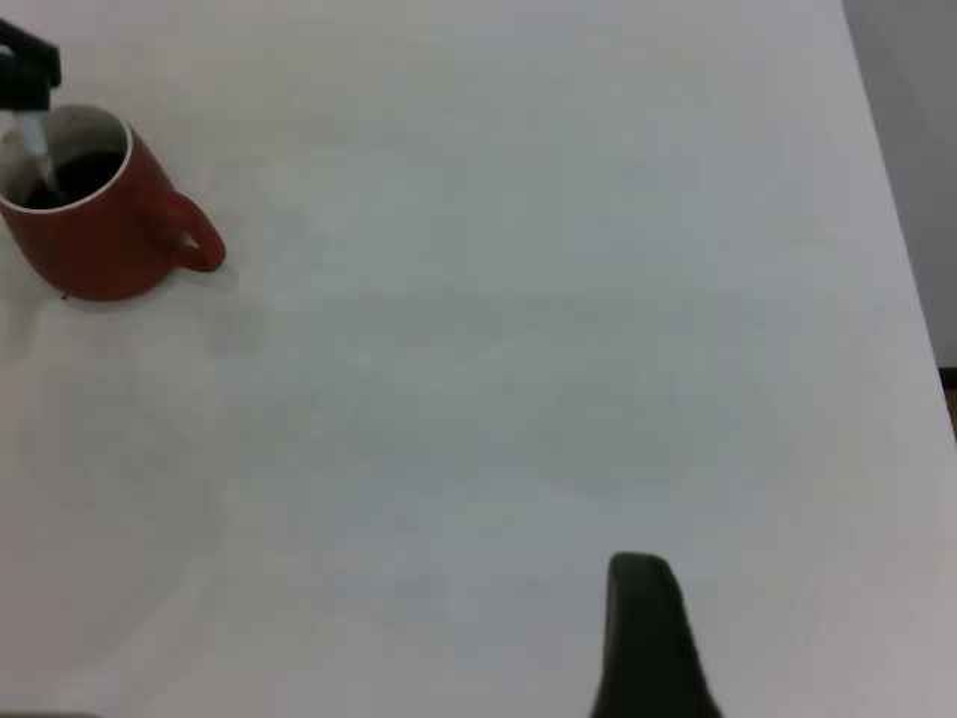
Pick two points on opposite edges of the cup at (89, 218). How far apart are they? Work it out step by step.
Real size ≈ 9.1 cm
Endpoints: (33, 265), (157, 162)
Apparent size = sqrt((157 - 33)^2 + (265 - 162)^2) = 161 px
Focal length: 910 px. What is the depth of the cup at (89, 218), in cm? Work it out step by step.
Depth = focal length * real size / apparent size = 910 * 9.1 / 161 = 51.4 cm
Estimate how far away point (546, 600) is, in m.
0.466
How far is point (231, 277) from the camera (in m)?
0.557
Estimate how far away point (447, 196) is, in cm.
58.9
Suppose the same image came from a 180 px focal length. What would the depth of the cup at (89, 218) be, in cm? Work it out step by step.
Depth = focal length * real size / apparent size = 180 * 9.1 / 161 = 10.2 cm
